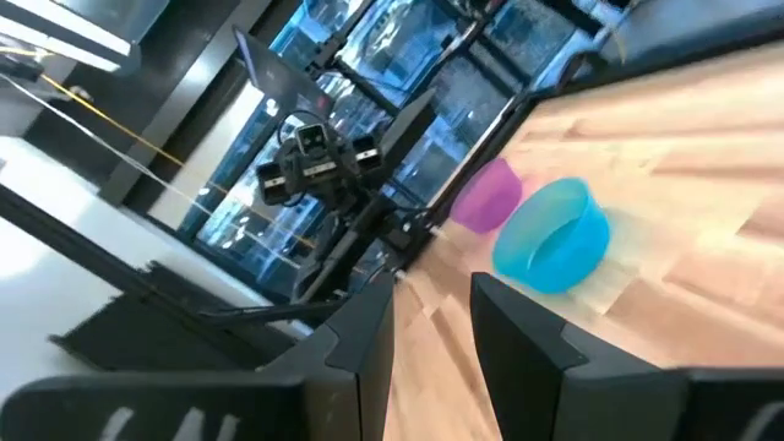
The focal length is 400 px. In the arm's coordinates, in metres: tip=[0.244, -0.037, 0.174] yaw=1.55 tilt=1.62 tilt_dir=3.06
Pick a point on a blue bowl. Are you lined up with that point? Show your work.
Blue bowl: at (559, 218)
Spot straight below the gripper: below the picture
Gap right in the picture: about 0.049 m
Gap up in the picture: about 0.316 m
Picture right, in the arm's axes = (cos(yaw), sin(yaw)) = (cos(1.55), sin(1.55)) = (0.021, 1.000)
Picture up, in the arm's axes = (-sin(yaw), cos(yaw)) = (-1.000, 0.021)
Move = gap right * picture right + gap up * picture up = 0.049 * (0.021, 1.000) + 0.316 * (-1.000, 0.021) = (-0.315, 0.056) m
Goal = tip + move = (0.244, -0.037) + (-0.315, 0.056) = (-0.071, 0.019) m
Length of the move = sqrt((-0.315)^2 + 0.056^2) = 0.320 m
Lined up (within 0.02 m)? 0.320 >= 0.02, so no
